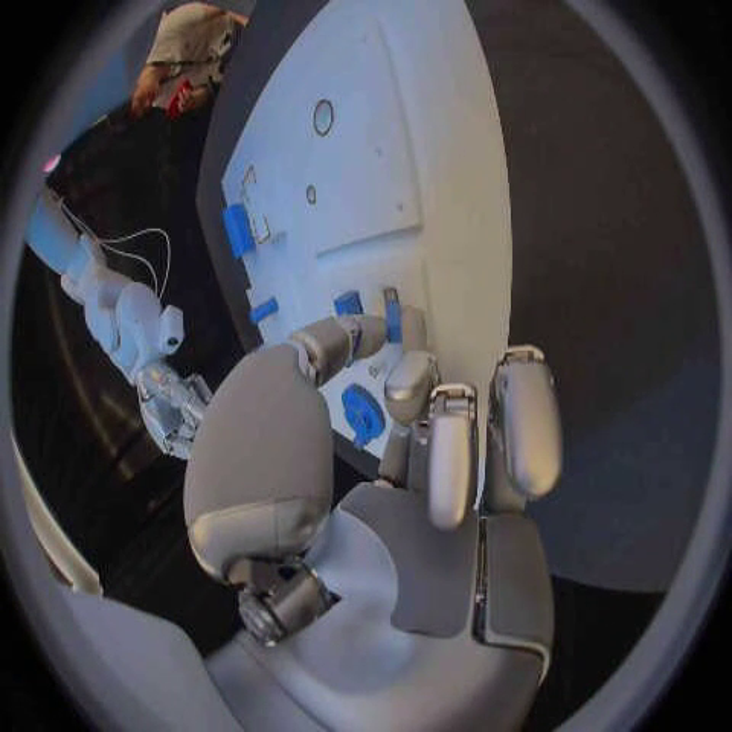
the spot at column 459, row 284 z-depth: 11.2 centimeters.
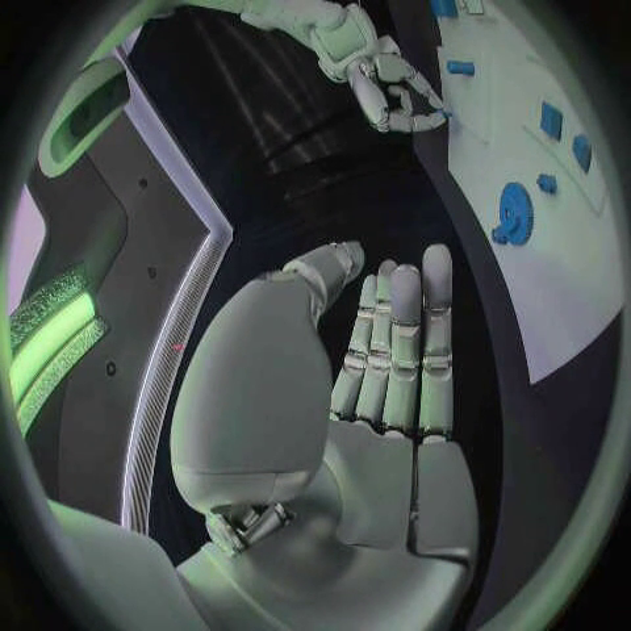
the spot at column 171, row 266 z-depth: 100.9 centimeters.
